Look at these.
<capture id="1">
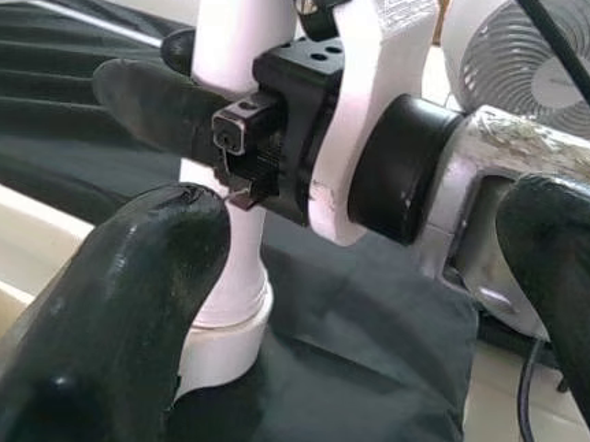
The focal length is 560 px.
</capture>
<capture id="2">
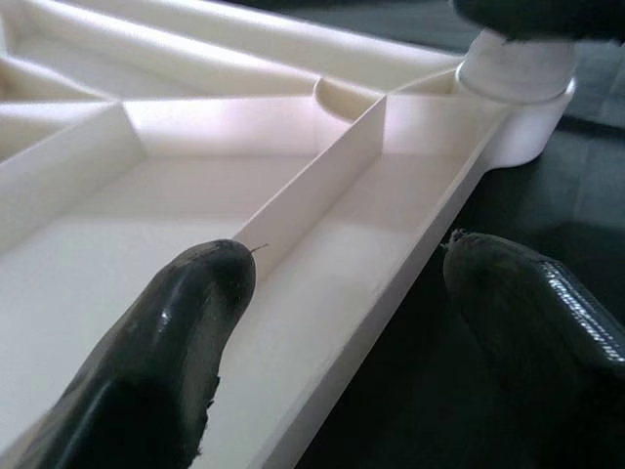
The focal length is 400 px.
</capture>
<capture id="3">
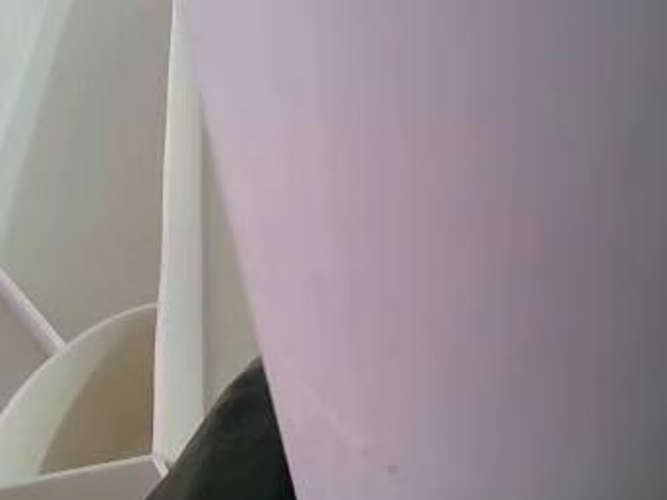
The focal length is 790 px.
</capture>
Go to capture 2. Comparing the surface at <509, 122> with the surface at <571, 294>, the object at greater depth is the surface at <509, 122>.
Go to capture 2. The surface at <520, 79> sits twenty-one centimetres from the camera.
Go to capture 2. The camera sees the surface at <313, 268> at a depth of eighteen centimetres.
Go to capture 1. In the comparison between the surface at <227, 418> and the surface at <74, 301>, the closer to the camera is the surface at <74, 301>.
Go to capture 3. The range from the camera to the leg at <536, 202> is five centimetres.
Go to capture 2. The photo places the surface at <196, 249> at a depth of nine centimetres.
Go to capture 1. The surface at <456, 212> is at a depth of fifteen centimetres.
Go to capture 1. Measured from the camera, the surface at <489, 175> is fifteen centimetres away.
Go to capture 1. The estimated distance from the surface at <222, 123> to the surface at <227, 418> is twenty-one centimetres.
